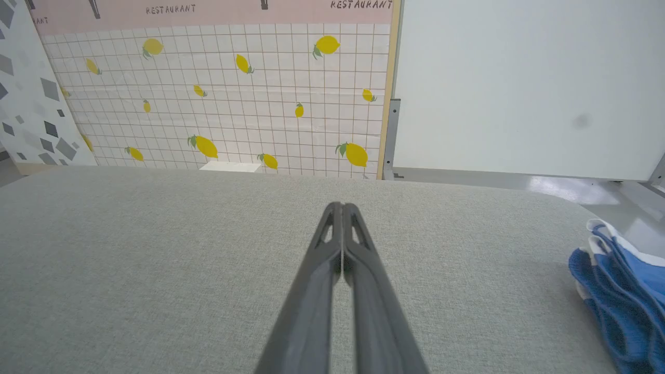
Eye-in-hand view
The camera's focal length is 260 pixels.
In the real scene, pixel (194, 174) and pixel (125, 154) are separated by 90.6 centimetres, point to point.
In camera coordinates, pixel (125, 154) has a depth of 108.9 centimetres.
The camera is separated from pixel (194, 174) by 46.2 centimetres.
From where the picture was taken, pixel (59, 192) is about 40.5 centimetres away.
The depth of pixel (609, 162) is 99.9 centimetres.
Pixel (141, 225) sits 32.1 centimetres from the camera.
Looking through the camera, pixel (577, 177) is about 104.9 centimetres away.
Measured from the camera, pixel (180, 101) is 93.4 centimetres away.
